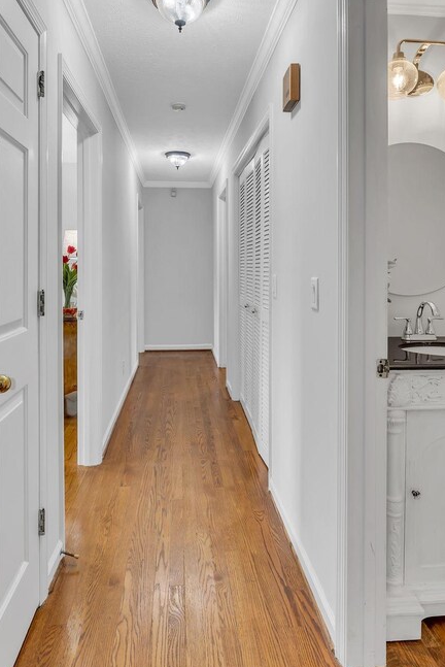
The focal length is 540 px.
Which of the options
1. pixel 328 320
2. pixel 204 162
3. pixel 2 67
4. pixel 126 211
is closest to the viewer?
pixel 2 67

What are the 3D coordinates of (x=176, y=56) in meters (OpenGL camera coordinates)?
(-0.26, 1.58, -2.95)

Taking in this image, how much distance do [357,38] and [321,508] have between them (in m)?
1.51

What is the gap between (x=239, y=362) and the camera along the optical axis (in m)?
4.79

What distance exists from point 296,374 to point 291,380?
0.12 metres

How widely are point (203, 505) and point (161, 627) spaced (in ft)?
3.04

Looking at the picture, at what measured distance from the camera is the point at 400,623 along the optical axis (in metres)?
1.81

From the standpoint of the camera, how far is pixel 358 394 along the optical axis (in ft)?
5.24

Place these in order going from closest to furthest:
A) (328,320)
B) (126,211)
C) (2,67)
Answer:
(2,67)
(328,320)
(126,211)

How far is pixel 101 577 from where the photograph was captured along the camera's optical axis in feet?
7.12

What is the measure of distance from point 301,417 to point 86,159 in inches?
78.8

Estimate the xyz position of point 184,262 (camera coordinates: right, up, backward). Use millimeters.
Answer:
(-545, 1044, -7769)

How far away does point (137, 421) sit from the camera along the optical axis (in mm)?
4253

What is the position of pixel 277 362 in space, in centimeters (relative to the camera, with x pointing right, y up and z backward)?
(29, -14, -284)

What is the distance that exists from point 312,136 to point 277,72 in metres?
0.89

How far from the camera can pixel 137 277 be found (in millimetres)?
6519

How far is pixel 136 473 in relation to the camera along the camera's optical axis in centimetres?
320

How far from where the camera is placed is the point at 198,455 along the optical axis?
3517 mm

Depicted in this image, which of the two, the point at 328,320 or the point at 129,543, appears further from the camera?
the point at 129,543

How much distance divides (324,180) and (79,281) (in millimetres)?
1851

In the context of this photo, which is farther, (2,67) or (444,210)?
(444,210)

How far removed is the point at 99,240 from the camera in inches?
126
